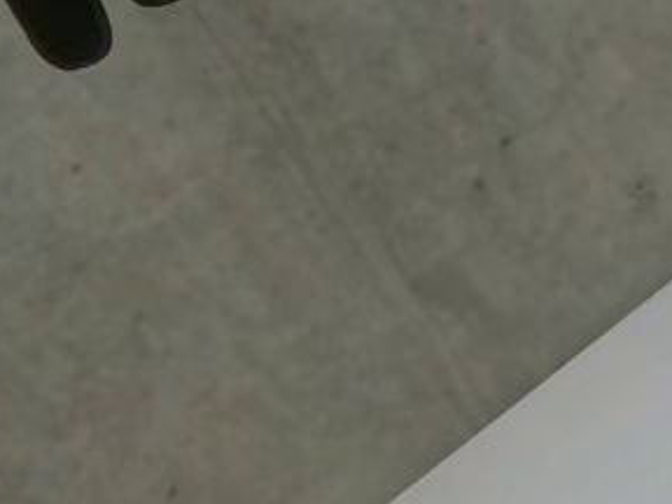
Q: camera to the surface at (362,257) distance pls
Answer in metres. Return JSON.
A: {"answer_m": 0.670}
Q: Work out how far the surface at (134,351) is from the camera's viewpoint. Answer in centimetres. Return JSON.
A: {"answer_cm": 63.5}
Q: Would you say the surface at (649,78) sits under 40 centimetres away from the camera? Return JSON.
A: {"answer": false}
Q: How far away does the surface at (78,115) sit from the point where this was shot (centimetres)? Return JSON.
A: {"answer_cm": 63.3}
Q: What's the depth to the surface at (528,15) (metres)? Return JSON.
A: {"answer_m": 0.701}
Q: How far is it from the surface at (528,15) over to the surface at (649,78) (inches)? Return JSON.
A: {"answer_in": 4.5}
